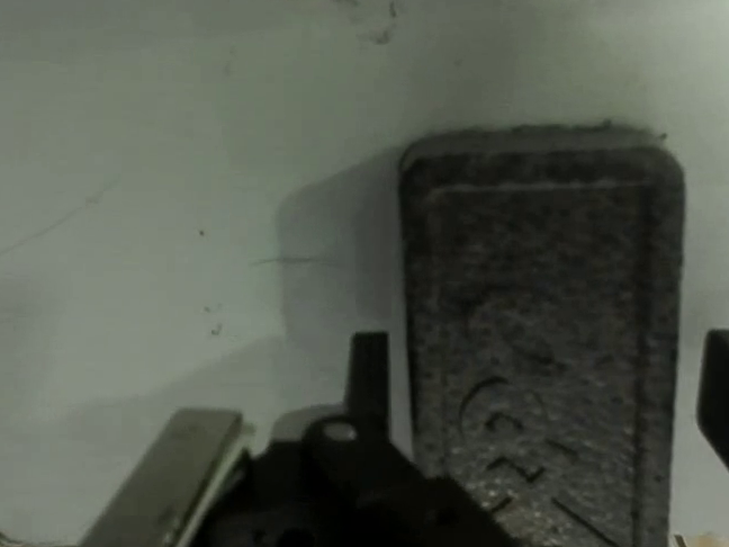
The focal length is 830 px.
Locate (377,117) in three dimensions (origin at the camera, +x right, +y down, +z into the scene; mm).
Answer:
(3, -33, 174)

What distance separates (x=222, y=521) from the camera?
10.2 cm

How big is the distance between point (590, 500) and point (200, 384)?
93 millimetres

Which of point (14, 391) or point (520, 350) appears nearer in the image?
point (520, 350)

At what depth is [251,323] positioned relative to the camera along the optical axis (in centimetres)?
18.9

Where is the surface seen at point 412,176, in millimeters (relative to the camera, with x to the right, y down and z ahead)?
(8, -17, 145)

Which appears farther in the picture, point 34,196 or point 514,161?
point 34,196

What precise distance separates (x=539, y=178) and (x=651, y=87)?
0.042 m

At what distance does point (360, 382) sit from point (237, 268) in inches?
2.35

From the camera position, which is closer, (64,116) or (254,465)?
(254,465)

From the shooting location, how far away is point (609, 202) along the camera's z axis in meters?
0.139

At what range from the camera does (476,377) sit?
0.489ft

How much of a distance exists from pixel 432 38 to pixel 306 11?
0.086 ft

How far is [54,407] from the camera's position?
202mm

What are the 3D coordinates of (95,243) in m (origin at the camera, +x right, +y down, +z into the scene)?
(-0.061, -0.007, 0.191)

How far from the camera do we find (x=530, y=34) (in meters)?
0.165

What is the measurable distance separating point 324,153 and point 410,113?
2.0 cm

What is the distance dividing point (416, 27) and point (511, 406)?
0.078m

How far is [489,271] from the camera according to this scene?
146mm

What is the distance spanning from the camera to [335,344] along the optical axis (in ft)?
0.615

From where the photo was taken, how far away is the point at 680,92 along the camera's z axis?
163 mm
